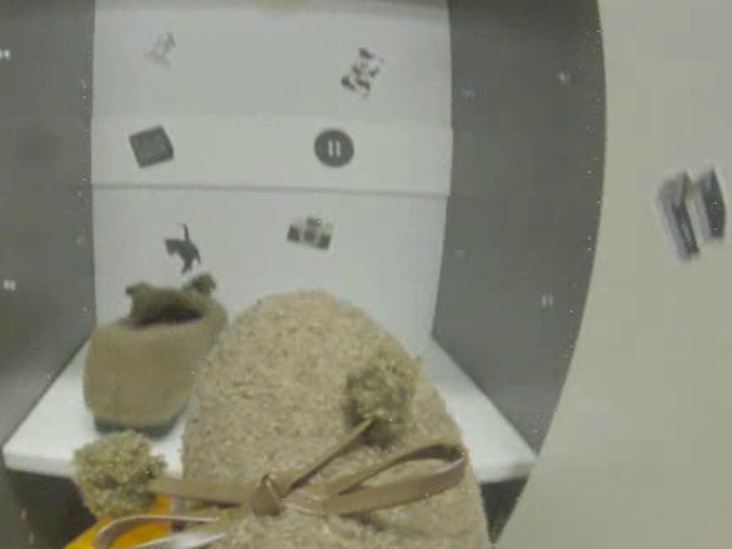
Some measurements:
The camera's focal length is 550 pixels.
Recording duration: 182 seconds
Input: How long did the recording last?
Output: The recording lasted 182 seconds.
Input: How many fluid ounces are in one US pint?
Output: 16 fluid ounces
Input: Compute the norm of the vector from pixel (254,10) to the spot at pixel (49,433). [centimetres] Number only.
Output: 44.8
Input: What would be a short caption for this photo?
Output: Fuzzy beige footwear by a white shelf
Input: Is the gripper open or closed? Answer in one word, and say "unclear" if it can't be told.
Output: Unclear
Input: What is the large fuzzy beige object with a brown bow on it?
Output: It looks like a fuzzy slipper or soft shoe.
